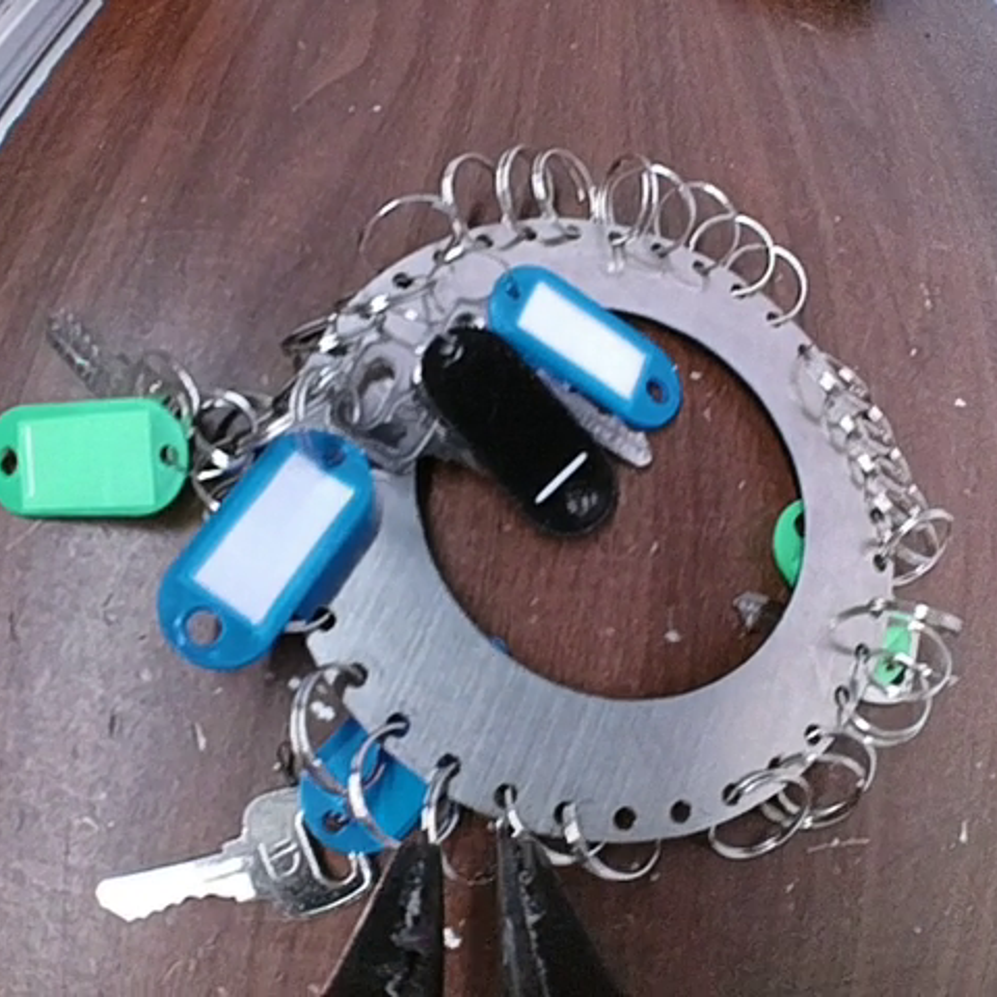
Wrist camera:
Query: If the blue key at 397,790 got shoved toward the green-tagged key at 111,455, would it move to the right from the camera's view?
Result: no
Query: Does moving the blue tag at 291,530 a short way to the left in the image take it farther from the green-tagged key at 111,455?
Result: no
